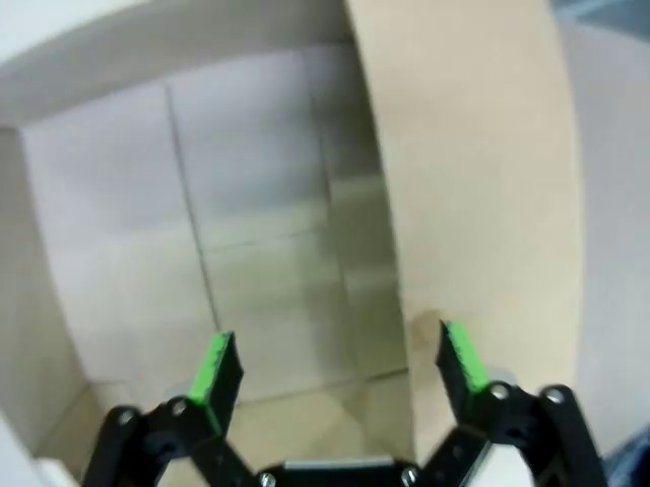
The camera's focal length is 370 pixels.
**Give me the depth of the spot at pixel 256,281. In inches, please.**
approx. 10.0 in

**Give the depth of the spot at pixel 29,224 relative to the camera. In inches, please.**
approx. 8.1 in

**Range to the spot at pixel 78,151? In inches, please.**
approx. 8.5 in

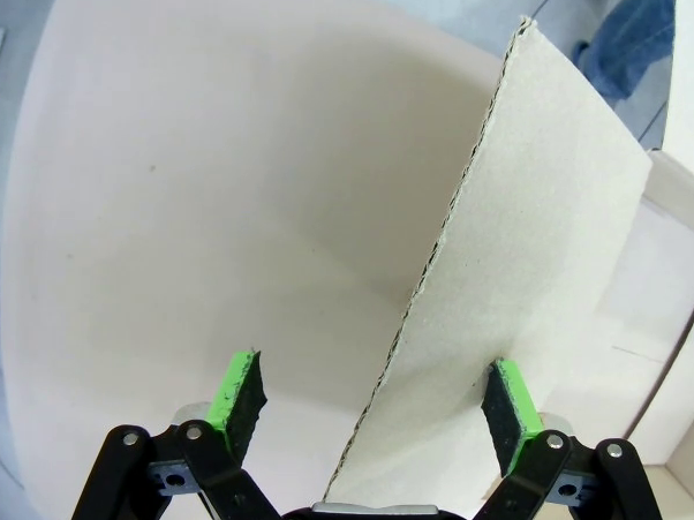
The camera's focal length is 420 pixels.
**Give me the depth of the spot at pixel 263,46. In inches, please.**
approx. 9.2 in

**Give the depth of the spot at pixel 93,384 relative to the camera. In inches, please.**
approx. 11.6 in

**Range to the spot at pixel 95,416? In inches, please.**
approx. 11.9 in

